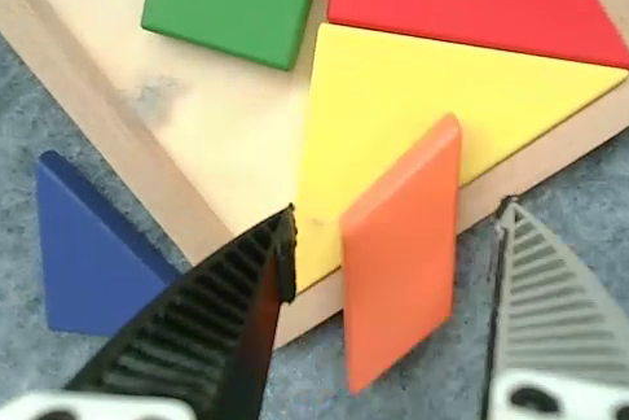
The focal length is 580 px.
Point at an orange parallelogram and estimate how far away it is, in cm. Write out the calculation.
Position in the image: (400, 245)
Edges: (342, 250), (455, 257)
Span in the image = sqrt((455 - 342)**2 + (257 - 250)**2) = 113 px
Real span ~ 2.5 cm
Distance from the camera = focal length * real span / span in the image = 580 * 2.5 / 113 = 12.8 cm
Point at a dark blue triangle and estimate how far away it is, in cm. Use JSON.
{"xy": [88, 250], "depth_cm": 14.6}
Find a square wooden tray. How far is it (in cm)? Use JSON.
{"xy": [96, 87], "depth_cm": 13.8}
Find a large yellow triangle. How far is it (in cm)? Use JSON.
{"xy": [432, 108], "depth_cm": 13.0}
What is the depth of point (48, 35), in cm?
13.5
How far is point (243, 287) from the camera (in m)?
0.10
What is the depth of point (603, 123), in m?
0.13
